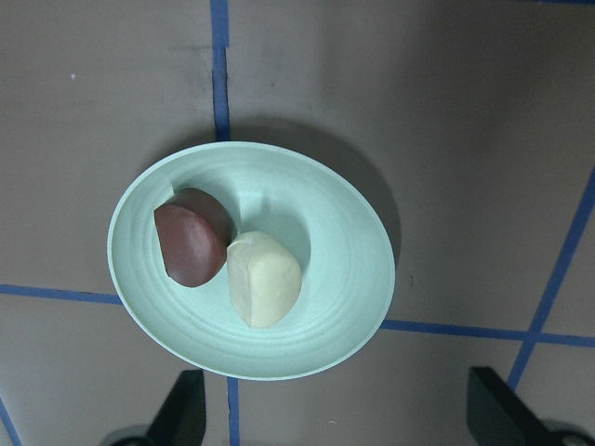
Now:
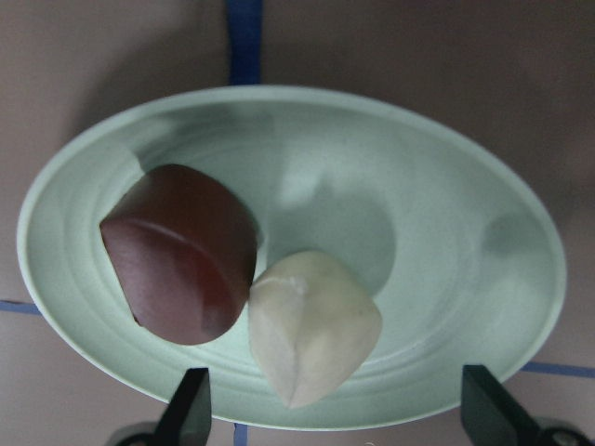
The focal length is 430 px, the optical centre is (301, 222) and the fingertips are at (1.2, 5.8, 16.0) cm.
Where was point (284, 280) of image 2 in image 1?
[243, 240]
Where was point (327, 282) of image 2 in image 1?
[265, 240]
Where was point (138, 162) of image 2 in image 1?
[172, 188]
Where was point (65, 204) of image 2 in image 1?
[134, 213]
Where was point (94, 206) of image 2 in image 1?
[147, 215]
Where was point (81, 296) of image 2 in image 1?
[133, 275]
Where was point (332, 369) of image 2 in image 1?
[269, 288]
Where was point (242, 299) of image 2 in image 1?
[222, 253]
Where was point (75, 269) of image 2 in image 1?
[133, 256]
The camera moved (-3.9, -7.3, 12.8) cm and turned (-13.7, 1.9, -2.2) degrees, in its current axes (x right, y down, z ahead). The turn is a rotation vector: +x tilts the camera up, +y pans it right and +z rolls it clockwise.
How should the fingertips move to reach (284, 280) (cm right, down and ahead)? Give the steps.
Match in image 1: (243, 240)
Lens distortion: small
Corrected for the turn = (243, 240) rotated by (13.7, -1.9, 2.2) degrees = (228, 133)
Parallax in y = 133 - 280 = -147 px
Pixels from centre = 133 - 222 = -89 px
Depth = (focal length * move down - pixels from centre * move ahead) / parallax = (430 * (-7.3) - (-89) * 12.8) / (-147) = (-3139 - (-1139.2)) / (-147) = -1999.8 / (-147) = 13.6 cm
Right of the camera = (x - centre x) * depth / focal length = (284 - 301) * 13.6 / 430 = -0.5 cm
Down from the camera = (y - centre y) * depth / focal length = (280 - 222) * 13.6 / 430 = 1.8 cm
Offset = (right, down, depth) - fingertips = (-0.5, 1.8, 13.6) - (1.2, 5.8, 16.0) = (-1.7, -4.0, -2.4) cm
Between the fingers? no
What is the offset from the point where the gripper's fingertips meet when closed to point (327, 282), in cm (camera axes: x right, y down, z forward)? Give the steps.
Match in image 1: (265, 240)
Lens distortion: small
Corrected for the turn = (265, 240) rotated by (13.7, -1.9, 2.2) degrees = (251, 134)
Parallax in y = 134 - 282 = -148 px
Pixels from centre = 134 - 222 = -88 px
Depth = (focal length * move down - pixels from centre * move ahead) / parallax = (430 * (-7.3) - (-88) * 12.8) / (-148) = (-3139 - (-1126.4)) / (-148) = -2012.6 / (-148) = 13.6 cm
Right of the camera = (x - centre x) * depth / focal length = (327 - 301) * 13.6 / 430 = 0.8 cm
Down from the camera = (y - centre y) * depth / focal length = (282 - 222) * 13.6 / 430 = 1.9 cm
Offset = (right, down, depth) - fingertips = (0.8, 1.9, 13.6) - (1.2, 5.8, 16.0) = (-0.4, -3.9, -2.4) cm
Between the fingers? no
